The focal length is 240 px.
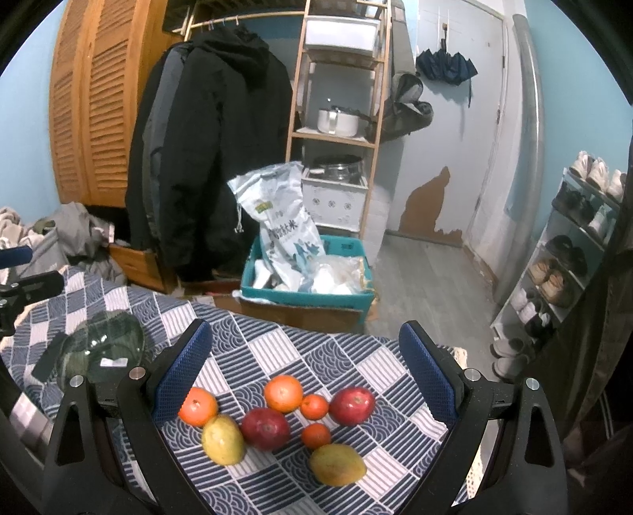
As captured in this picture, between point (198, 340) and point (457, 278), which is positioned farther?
point (457, 278)

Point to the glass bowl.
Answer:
[101, 349]

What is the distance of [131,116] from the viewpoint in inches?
21.89

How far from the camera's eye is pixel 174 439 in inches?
9.97

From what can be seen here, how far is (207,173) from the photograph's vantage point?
606 mm

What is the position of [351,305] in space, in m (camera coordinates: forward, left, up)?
(0.625, -0.119, -0.128)

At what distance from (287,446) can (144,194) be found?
753 mm

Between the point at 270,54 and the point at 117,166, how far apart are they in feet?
2.340

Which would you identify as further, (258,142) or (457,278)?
(457,278)

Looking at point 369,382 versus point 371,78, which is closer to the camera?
point 369,382

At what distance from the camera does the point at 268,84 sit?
0.712 m

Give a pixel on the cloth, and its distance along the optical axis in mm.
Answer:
(348, 357), 431 mm

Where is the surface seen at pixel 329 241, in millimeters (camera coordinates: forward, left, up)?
(814, -79, 50)

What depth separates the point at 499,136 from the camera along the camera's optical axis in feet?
3.694

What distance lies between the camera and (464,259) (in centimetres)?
152.1

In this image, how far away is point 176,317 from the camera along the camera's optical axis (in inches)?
17.85

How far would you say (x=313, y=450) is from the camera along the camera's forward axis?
289mm

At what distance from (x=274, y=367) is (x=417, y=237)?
159.5 cm

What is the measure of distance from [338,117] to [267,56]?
0.340m
